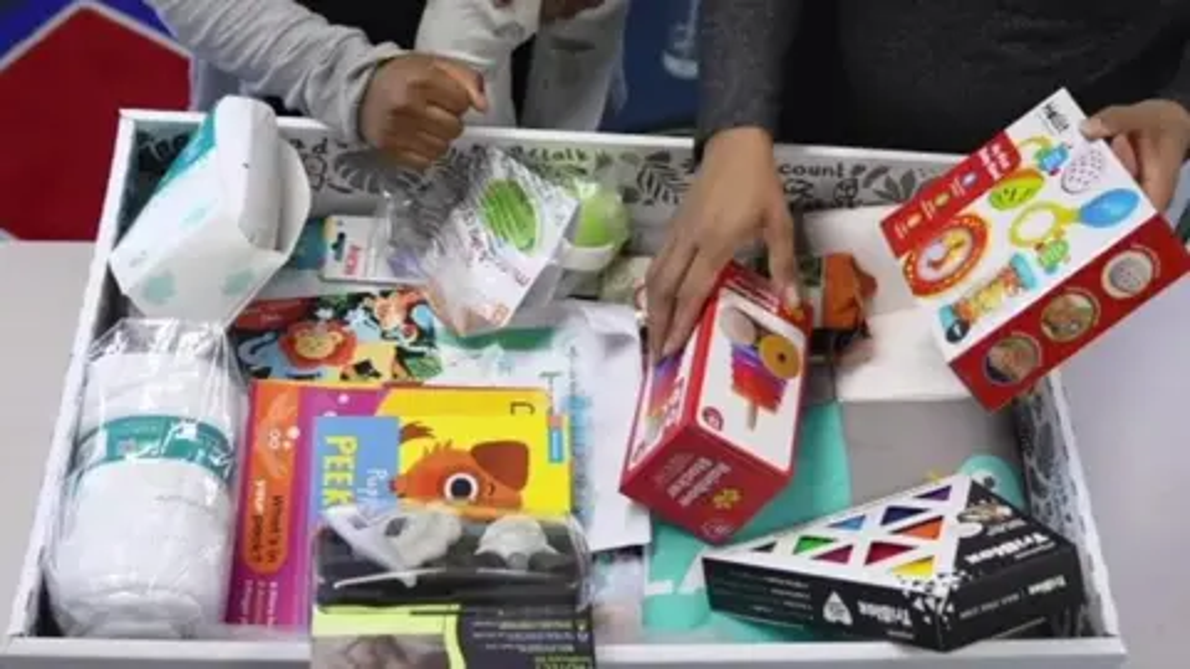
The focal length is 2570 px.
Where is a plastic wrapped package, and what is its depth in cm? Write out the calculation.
Location: (149, 486)
Opposite edges: (130, 638), (174, 323)
Size in pixels = sqrt((174 - 130)^2 + (638 - 323)^2) = 318 px
Actual size: about 19.9 cm
Distance = focal length * actual size / size in pixels = 2570 * 19.9 / 318 = 160.8 cm
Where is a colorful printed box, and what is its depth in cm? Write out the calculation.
Location: (906, 568)
Opposite edges: (707, 578), (1079, 568)
Size in pixels = sqrt((1079 - 707)^2 + (578 - 568)^2) = 372 px
Actual size: about 23.1 cm
Distance = focal length * actual size / size in pixels = 2570 * 23.1 / 372 = 159.6 cm
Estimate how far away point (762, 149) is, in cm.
177.3
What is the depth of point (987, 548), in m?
1.586
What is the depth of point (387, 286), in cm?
186.1
